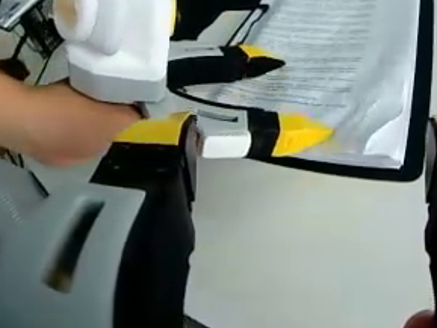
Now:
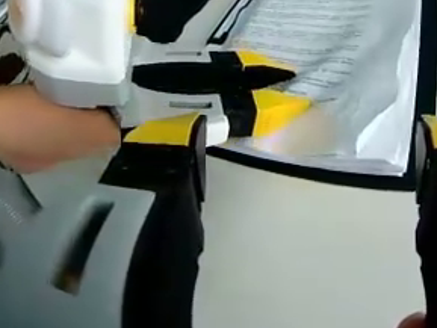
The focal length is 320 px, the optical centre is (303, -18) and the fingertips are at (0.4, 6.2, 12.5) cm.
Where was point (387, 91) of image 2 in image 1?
[390, 99]
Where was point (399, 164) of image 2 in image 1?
[398, 158]
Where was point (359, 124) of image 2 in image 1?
[366, 130]
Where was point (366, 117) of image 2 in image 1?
[372, 123]
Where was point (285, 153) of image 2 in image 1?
[298, 151]
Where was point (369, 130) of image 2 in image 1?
[375, 134]
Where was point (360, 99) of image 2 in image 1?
[366, 105]
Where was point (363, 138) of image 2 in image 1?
[370, 140]
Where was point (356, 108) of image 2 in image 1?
[363, 114]
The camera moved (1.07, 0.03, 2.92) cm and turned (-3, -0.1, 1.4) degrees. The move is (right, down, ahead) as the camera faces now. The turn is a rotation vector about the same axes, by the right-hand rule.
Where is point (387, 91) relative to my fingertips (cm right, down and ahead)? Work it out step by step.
Match in image 1: (390, 99)
Lens distortion: too large to triangulate
Depth by eye ≈ 20.7 cm
Right of the camera ≈ 5.9 cm
Down from the camera ≈ 7.5 cm
Offset = (right, down, depth) - fingertips = (5.9, 7.5, 20.7) - (0.4, 6.2, 12.5) = (5.5, 1.3, 8.2) cm
Would the fingertips close on that exact spot? no
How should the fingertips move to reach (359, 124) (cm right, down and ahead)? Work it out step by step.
Match in image 1: (366, 130)
Lens distortion: too large to triangulate
Depth by eye ≈ 19.1 cm
Right of the camera ≈ 3.6 cm
Down from the camera ≈ 9.2 cm
Offset = (right, down, depth) - fingertips = (3.6, 9.2, 19.1) - (0.4, 6.2, 12.5) = (3.2, 3.0, 6.6) cm
Would the fingertips close on that exact spot? no
